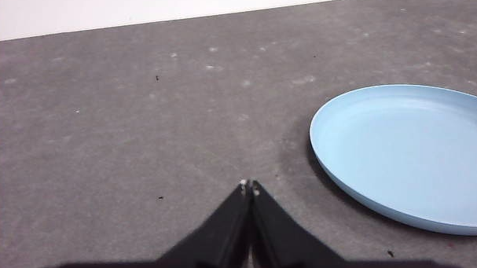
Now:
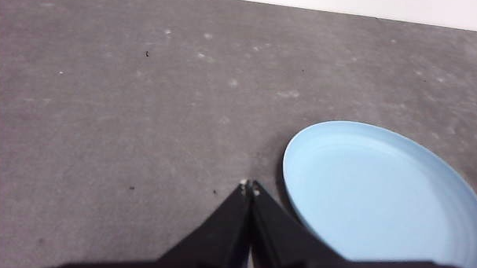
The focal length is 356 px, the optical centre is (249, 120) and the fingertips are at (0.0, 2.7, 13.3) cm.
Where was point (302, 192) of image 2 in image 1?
[340, 163]
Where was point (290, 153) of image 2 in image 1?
[316, 131]
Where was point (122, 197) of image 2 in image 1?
[152, 208]
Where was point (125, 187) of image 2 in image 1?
[153, 198]
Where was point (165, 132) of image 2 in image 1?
[185, 141]
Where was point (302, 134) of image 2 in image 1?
[323, 110]
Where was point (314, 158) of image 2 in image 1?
[344, 130]
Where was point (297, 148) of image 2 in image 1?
[322, 124]
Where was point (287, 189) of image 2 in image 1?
[322, 165]
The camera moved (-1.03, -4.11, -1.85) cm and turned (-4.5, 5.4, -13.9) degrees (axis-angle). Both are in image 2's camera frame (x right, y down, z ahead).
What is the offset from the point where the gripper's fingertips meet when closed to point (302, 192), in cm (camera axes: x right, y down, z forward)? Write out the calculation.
Same point in image 1: (340, 163)
Lens distortion: small
Without the rotation = (340, 163) rotated by (4.5, -5.4, 13.9) degrees = (295, 151)
Disparity in y = 151 - 192 = -41 px
Pixels from centre = 151 - 120 = 31 px
Depth = (focal length * move down - pixels from centre * move ahead) / disparity = (356 * (-4.11) - 31 * (-1.85)) / (-41) = (-1463.16 - (-57.35)) / (-41) = -1405.81 / (-41) = 34.3 cm
Right of the camera = (x - centre x) * depth / focal length = (302 - 249) * 34.3 / 356 = 5.1 cm
Down from the camera = (y - centre y) * depth / focal length = (192 - 120) * 34.3 / 356 = 6.9 cm
Offset = (right, down, depth) - fingertips = (5.1, 6.9, 34.3) - (0.0, 2.7, 13.3) = (5.1, 4.2, 21.0) cm
Between the fingers? no
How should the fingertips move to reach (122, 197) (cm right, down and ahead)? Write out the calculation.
Same point in image 1: (152, 208)
Lens distortion: small
Without the rotation = (152, 208) rotated by (4.5, -5.4, 13.9) degrees = (101, 151)
Disparity in y = 151 - 197 = -46 px
Pixels from centre = 151 - 120 = 31 px
Depth = (focal length * move down - pixels from centre * move ahead) / disparity = (356 * (-4.11) - 31 * (-1.85)) / (-46) = (-1463.16 - (-57.35)) / (-46) = -1405.81 / (-46) = 30.6 cm
Right of the camera = (x - centre x) * depth / focal length = (122 - 249) * 30.6 / 356 = -10.9 cm
Down from the camera = (y - centre y) * depth / focal length = (197 - 120) * 30.6 / 356 = 6.6 cm
Offset = (right, down, depth) - fingertips = (-10.9, 6.6, 30.6) - (0.0, 2.7, 13.3) = (-10.9, 3.9, 17.3) cm
Between the fingers? no
